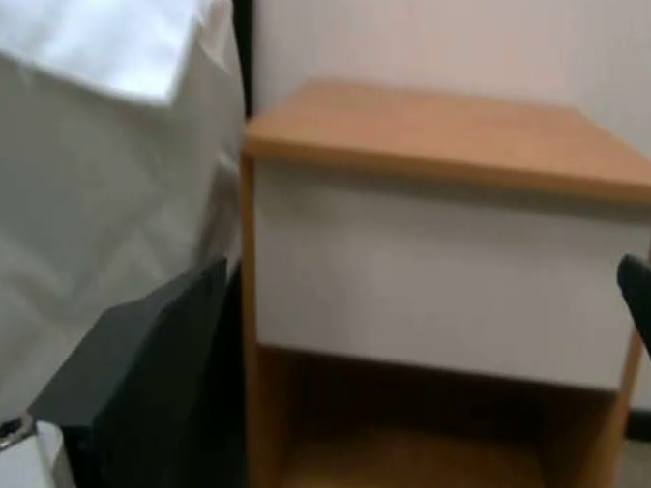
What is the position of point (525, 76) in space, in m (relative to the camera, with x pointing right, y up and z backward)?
(0.297, 0.186, -0.671)

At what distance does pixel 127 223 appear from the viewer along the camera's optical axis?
0.279 m

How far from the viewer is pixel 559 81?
66.3 cm

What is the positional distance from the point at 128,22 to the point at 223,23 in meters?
0.378

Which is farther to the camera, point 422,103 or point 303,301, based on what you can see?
point 422,103

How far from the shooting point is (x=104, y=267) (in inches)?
10.72

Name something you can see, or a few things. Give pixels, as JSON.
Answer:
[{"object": "table", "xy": [456, 136]}]

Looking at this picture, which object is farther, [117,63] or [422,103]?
[422,103]

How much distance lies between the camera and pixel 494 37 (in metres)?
0.666

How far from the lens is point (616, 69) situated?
0.642 metres

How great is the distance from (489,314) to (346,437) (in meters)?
0.337

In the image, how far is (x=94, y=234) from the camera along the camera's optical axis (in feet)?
0.848

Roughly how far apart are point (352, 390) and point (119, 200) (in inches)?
22.33

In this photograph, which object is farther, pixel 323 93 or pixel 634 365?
pixel 323 93

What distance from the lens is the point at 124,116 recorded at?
0.257 m

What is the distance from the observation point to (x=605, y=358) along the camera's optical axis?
421 millimetres

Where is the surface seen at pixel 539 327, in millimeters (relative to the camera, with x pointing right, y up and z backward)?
(202, -59, -424)

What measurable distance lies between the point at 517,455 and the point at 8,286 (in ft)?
2.115
